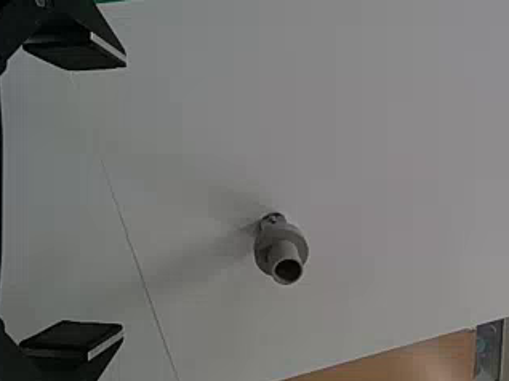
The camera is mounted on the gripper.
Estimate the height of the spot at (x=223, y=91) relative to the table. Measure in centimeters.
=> Its height is 0.0 centimetres.
